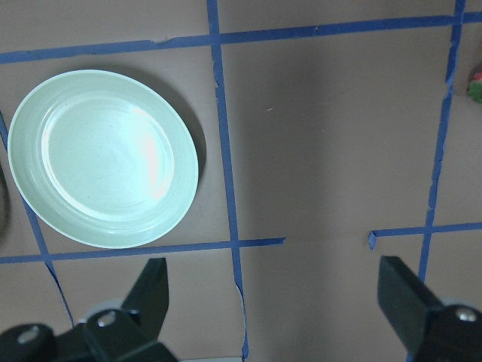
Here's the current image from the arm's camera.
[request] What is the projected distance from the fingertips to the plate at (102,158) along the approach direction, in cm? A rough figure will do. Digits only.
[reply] 23
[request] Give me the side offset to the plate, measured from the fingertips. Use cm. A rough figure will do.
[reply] left: 17
